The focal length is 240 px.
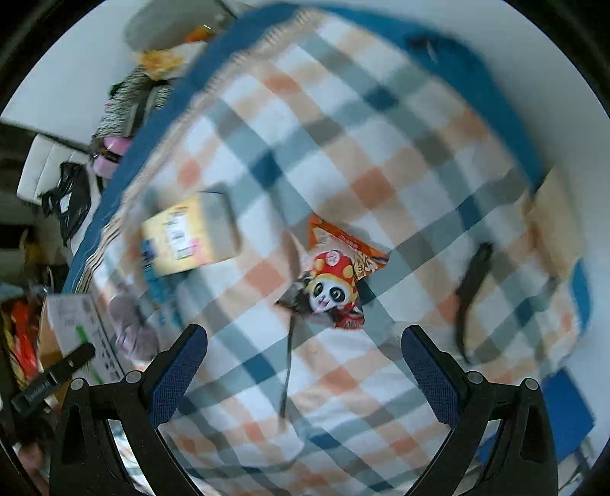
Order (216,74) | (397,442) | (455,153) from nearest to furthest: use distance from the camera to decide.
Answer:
(455,153)
(397,442)
(216,74)

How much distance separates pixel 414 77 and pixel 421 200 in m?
0.152

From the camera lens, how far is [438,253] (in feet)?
0.700

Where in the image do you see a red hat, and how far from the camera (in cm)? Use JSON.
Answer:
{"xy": [335, 278], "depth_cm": 20.8}

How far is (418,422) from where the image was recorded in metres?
0.215

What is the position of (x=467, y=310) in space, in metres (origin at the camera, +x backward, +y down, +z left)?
(-0.207, 0.055, -0.180)

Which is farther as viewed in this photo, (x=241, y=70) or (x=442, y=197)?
(x=241, y=70)

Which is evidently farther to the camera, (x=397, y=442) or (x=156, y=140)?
(x=156, y=140)

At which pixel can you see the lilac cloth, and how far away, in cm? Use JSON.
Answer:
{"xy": [131, 324], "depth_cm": 26.8}

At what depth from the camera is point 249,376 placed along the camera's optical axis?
25.4cm

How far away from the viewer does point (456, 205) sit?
0.673 ft

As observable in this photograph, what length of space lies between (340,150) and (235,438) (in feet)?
1.323

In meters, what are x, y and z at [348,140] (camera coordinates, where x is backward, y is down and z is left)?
(-0.214, -0.121, -0.046)

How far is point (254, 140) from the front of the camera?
0.228 m

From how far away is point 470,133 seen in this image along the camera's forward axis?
0.599 ft

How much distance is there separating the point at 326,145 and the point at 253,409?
1.064 ft

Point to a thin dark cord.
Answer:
(289,364)

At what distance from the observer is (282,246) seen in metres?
0.240

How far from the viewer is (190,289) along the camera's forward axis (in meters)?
0.267

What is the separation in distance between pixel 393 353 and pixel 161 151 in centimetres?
40.9
